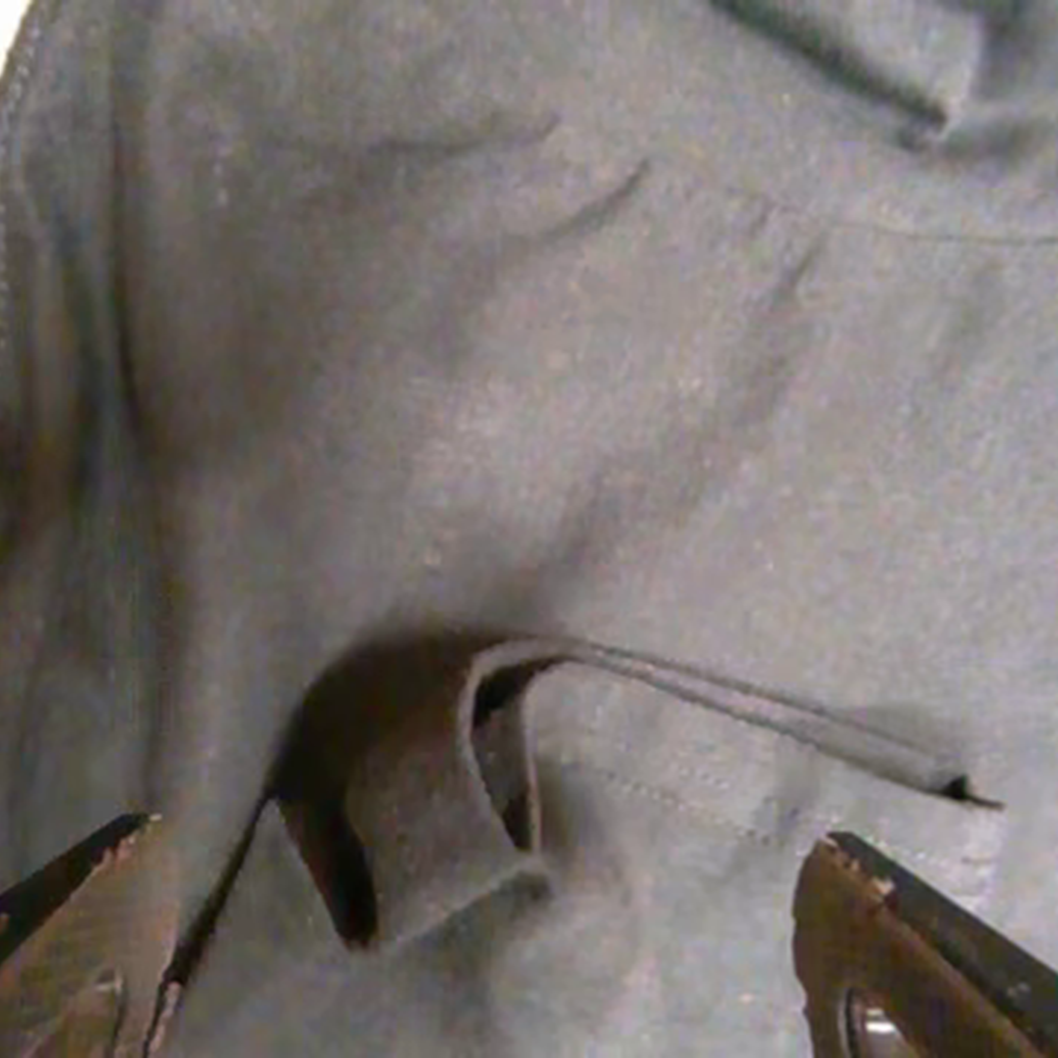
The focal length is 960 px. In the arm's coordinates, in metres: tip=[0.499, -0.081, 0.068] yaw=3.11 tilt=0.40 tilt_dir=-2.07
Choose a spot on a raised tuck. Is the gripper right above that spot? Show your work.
Raised tuck: pixel (418, 794)
Going straight down, the gripper lands at: (411, 682)
Gap right in the image ≈ -0.001 m
Gap up in the image ≈ -0.014 m
Image right, in the arm's axes = (cos(yaw), sin(yaw)) = (cos(3.11), sin(3.11)) = (-1.000, 0.032)
Image up, in the arm's axes = (-sin(yaw), cos(yaw)) = (-0.032, -1.000)
Move = gap right × image right + gap up × image up = -0.001 × (-1.000, 0.032) + (-0.014) × (-0.032, -1.000) = (0.001, 0.014) m
Goal = tip + move = (0.499, -0.081) + (0.001, 0.014) = (0.500, -0.067) m
Length of the move = √(0.001² + 0.014²) = 0.014 m
Lined up (within 0.02 m)? 0.014 < 0.02, so yes
